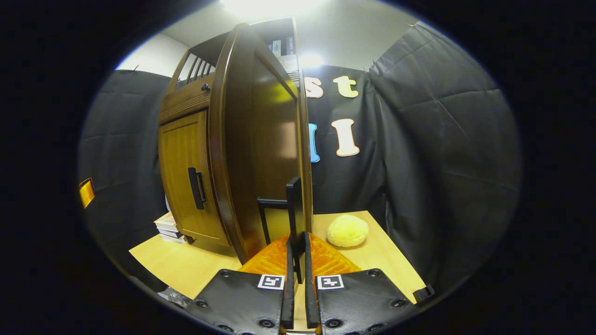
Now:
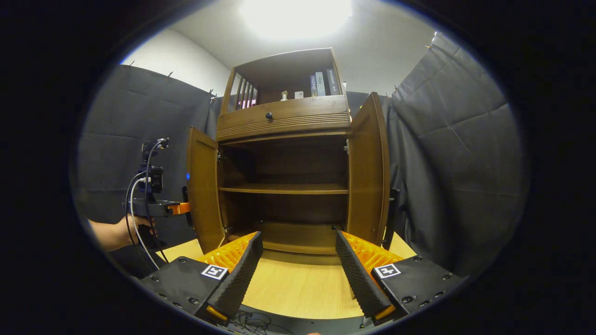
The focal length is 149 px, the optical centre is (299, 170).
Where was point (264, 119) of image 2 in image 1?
[201, 92]
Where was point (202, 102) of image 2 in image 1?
[165, 87]
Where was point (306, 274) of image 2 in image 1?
hidden
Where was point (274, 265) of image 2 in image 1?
[232, 261]
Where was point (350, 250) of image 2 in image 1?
on the gripper
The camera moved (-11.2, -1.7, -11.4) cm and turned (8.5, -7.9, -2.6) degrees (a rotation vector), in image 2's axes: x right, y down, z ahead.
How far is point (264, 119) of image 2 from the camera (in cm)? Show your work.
Same point in image 1: (201, 92)
Lens distortion: too large to triangulate
Estimated depth: about 52.4 cm
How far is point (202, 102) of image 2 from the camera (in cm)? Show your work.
Same point in image 1: (165, 87)
Lens distortion: too large to triangulate
Estimated depth: about 104.7 cm
